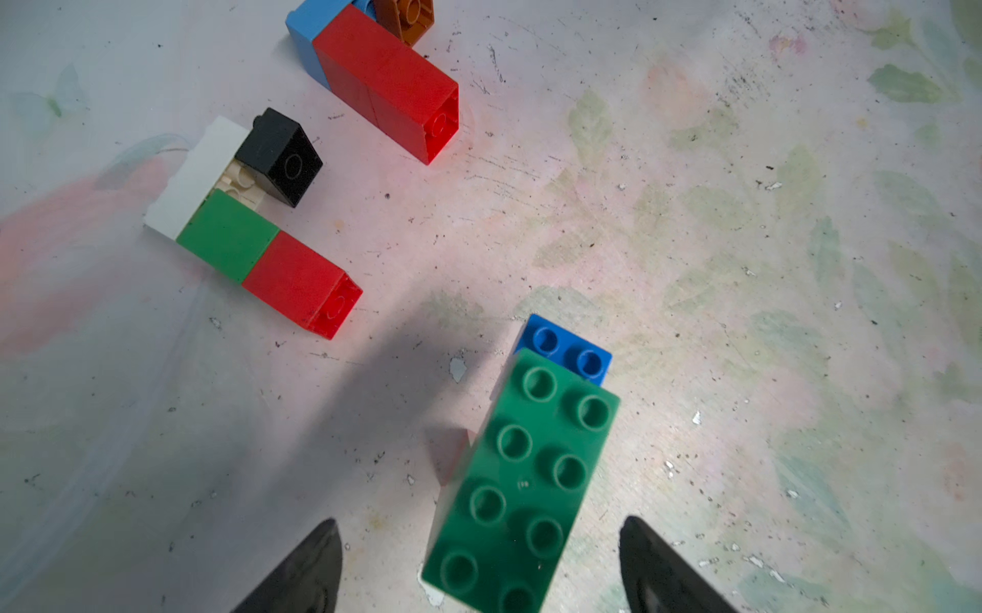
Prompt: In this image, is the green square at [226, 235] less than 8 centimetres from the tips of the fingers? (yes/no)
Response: no

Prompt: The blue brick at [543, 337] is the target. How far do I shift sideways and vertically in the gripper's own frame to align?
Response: right 2.0 centimetres, up 3.6 centimetres

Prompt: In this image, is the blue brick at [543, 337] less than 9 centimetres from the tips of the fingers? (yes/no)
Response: yes

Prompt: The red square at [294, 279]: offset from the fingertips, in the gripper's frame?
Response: left 8.6 centimetres, up 3.4 centimetres, forward 9.1 centimetres

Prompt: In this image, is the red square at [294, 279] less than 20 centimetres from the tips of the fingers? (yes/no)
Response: yes

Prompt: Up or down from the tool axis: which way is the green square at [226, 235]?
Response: up

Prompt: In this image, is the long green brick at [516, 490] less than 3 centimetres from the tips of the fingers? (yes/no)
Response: yes

